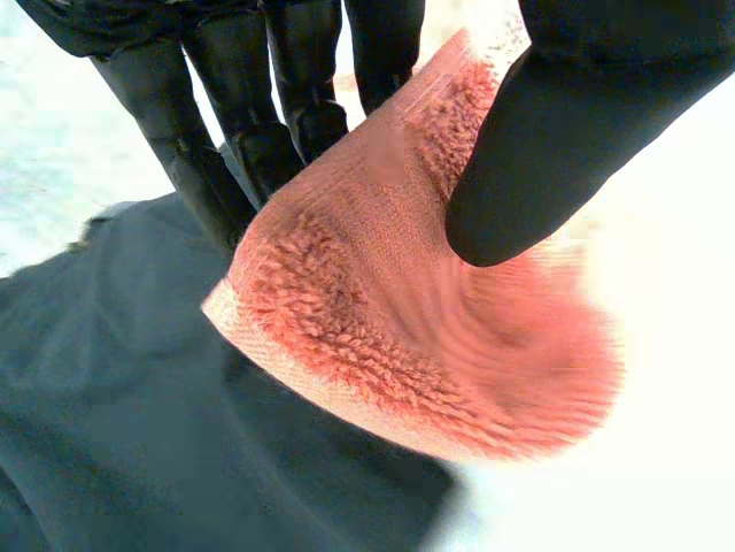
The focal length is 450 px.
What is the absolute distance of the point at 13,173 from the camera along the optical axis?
19.40 inches

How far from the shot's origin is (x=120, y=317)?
234 millimetres

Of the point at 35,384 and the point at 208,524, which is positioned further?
the point at 35,384

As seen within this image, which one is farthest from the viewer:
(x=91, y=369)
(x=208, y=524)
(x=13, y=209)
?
(x=13, y=209)

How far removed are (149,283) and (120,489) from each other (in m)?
0.10

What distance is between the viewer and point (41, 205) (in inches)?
20.48

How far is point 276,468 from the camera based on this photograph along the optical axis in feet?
0.58

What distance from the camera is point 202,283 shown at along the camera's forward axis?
21.1cm

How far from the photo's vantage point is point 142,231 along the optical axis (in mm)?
252

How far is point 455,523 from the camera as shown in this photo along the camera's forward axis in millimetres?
160

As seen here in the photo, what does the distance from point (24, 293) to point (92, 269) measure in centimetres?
15.7

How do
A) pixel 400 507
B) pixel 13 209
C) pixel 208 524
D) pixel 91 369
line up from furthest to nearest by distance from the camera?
pixel 13 209, pixel 91 369, pixel 208 524, pixel 400 507

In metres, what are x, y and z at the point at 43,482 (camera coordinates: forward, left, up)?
(0.226, 0.165, -0.103)

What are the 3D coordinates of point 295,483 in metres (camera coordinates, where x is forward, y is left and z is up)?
(0.173, 0.028, -0.079)

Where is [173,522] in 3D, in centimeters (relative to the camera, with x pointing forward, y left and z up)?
(20.6, 9.0, -11.2)

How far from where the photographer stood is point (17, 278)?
39.8 centimetres

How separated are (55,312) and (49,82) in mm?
336

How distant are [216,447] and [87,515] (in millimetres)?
75

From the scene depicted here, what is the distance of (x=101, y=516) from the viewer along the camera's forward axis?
215 millimetres

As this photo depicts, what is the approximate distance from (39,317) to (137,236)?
104mm

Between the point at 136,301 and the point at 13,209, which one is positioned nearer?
the point at 136,301

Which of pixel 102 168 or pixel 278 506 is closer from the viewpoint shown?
pixel 278 506

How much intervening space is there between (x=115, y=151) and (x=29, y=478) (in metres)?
0.43
